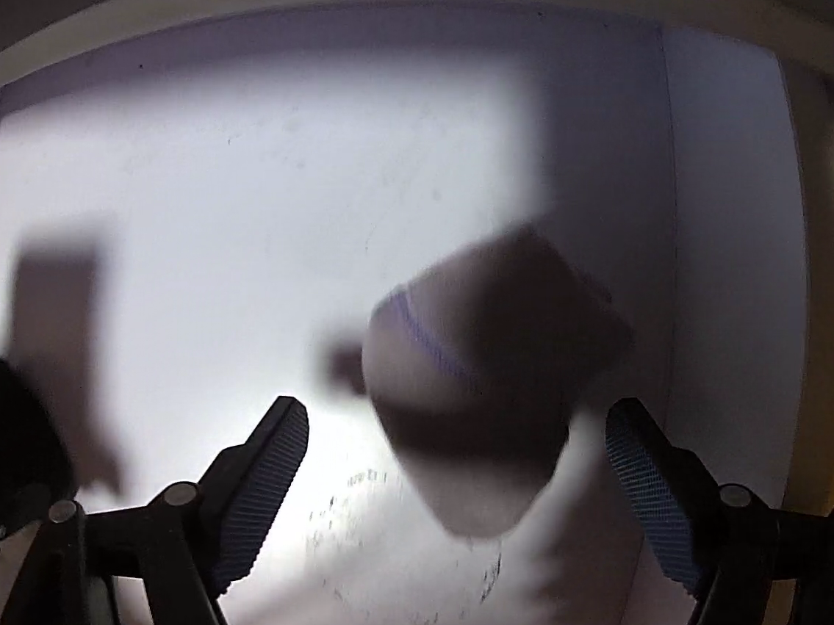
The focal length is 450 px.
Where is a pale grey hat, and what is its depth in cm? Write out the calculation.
Location: (480, 390)
Edge pixels: (401, 467), (576, 269)
Span in the image = √((576 − 401)² + (467 − 269)²) = 264 px
Physical span ≈ 9.8 cm
Depth = focal length × physical span ÷ span in the image = 450 × 9.8 ÷ 264 = 16.7 cm
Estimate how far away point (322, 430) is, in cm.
15.8
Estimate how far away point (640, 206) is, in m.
0.16
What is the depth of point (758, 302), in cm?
10.7
